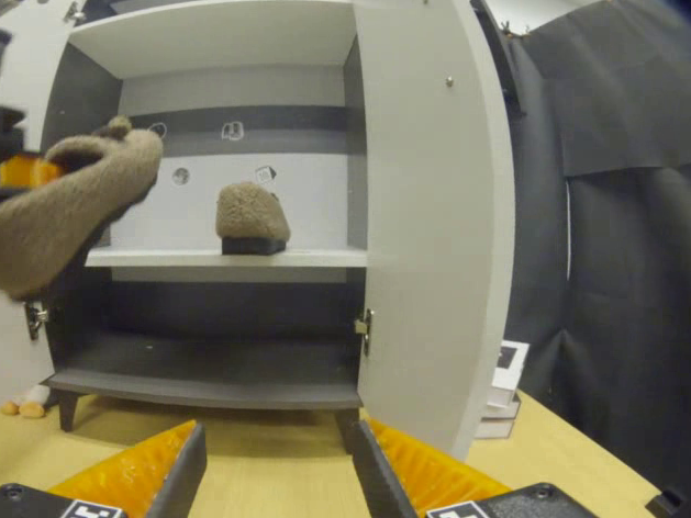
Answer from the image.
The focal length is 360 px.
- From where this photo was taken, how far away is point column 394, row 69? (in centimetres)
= 28.5
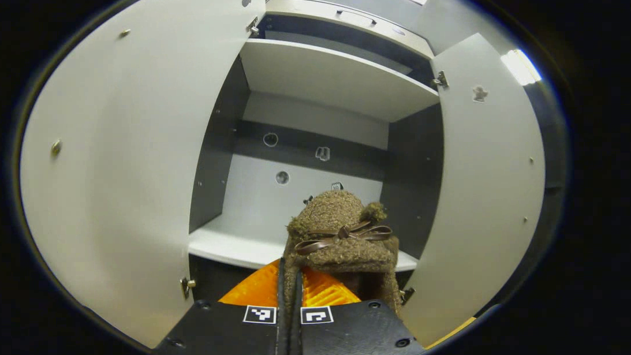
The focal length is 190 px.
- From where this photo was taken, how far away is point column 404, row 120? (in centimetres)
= 51.3
